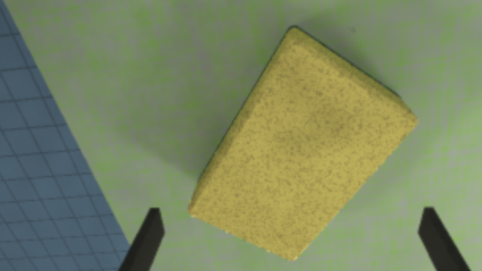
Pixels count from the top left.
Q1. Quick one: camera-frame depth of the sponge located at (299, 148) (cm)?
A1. The sponge located at (299, 148) sits about 16.0 cm away.

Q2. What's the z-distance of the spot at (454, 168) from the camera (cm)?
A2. It's about 18.9 cm away.

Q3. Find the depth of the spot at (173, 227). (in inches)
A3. Depth: 9.0 in.

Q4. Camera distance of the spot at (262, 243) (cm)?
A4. The depth is 18.7 cm.

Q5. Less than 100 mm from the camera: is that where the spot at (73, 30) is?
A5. no

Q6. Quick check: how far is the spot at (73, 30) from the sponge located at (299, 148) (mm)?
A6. My estimate is 119 mm.

